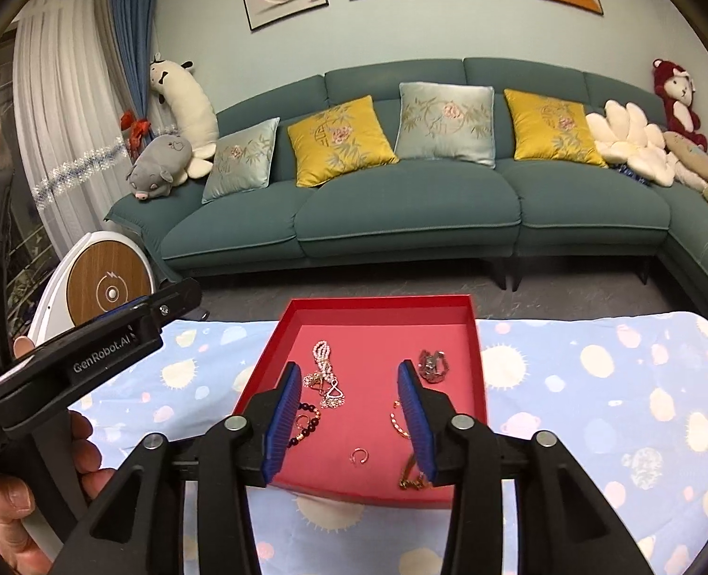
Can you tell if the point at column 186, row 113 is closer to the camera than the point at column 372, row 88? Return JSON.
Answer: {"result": false}
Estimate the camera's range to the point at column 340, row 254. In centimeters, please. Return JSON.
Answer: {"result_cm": 92.3}
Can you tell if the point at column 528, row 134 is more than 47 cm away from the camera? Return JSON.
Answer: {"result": true}
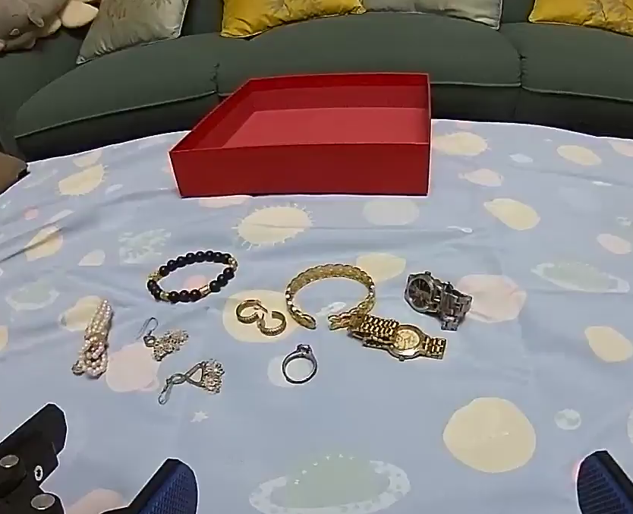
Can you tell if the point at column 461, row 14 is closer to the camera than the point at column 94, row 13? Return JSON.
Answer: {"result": true}
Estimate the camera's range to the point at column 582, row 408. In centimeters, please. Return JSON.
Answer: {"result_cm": 21.4}
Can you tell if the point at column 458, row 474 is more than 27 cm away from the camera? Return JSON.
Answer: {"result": false}
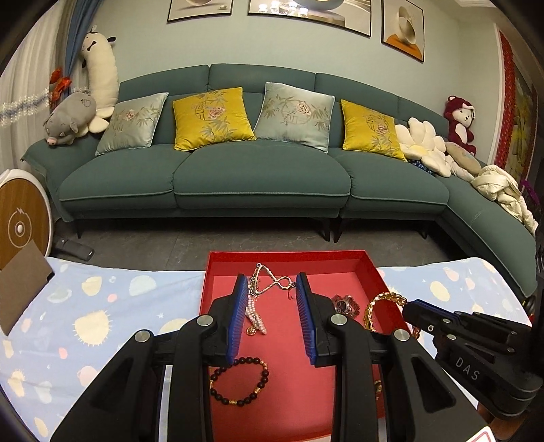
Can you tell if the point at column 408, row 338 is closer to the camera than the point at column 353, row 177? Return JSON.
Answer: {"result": true}
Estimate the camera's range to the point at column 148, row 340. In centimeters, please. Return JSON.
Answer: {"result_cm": 6.1}
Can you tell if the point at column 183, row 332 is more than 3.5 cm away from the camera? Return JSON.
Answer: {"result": true}
